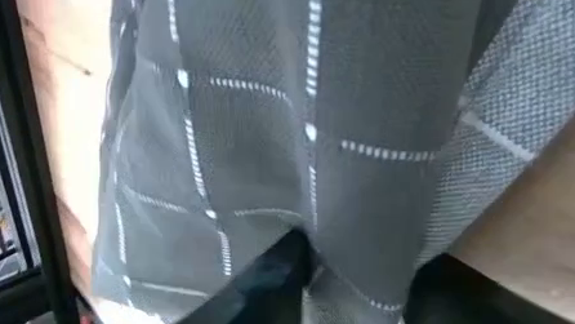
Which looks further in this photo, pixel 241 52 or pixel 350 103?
pixel 241 52

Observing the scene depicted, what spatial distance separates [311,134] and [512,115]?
0.034 m

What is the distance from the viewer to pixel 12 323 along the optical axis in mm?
376

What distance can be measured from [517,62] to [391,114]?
2.1 cm

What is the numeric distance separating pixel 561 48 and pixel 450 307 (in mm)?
47

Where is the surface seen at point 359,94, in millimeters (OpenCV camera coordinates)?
(12, -11, 70)

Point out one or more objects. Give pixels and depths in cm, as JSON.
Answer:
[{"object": "towel", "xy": [348, 306], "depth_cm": 8.5}, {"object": "checked cloth", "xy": [239, 138], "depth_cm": 10.6}]

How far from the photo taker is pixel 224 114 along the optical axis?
4.15 inches

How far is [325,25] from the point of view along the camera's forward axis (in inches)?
2.69

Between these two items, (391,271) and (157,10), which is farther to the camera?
(157,10)

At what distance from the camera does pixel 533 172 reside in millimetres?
74

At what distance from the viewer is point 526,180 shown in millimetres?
76

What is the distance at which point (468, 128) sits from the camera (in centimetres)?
7.0

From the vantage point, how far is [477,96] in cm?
6.8

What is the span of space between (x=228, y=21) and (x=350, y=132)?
1.69 inches

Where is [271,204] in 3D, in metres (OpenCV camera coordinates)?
(-0.004, 0.011, 0.109)

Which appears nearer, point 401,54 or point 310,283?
point 401,54

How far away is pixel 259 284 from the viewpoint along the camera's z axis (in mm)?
71
